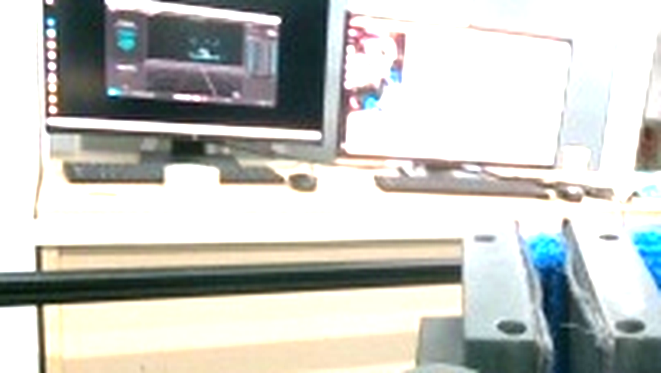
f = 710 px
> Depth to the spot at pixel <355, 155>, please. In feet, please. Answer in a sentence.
The spot at pixel <355, 155> is at a depth of 6.0 ft.
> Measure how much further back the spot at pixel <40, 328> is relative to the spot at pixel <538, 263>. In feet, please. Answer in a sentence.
Relative to the spot at pixel <538, 263>, the spot at pixel <40, 328> is further back by 4.0 ft.
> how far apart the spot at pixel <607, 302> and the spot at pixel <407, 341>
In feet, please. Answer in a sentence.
The Euclidean distance from the spot at pixel <607, 302> to the spot at pixel <407, 341> measures 5.1 ft.
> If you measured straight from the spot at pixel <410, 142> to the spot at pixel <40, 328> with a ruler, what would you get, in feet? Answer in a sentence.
The Euclidean distance from the spot at pixel <410, 142> to the spot at pixel <40, 328> measures 3.1 ft.
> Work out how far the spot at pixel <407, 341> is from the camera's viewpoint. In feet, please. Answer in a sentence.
The distance from the camera to the spot at pixel <407, 341> is 5.2 ft.
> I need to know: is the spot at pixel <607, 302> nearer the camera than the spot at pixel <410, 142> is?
yep
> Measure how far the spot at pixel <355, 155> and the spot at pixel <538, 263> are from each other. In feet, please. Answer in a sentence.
The Euclidean distance from the spot at pixel <355, 155> to the spot at pixel <538, 263> measures 5.7 ft.
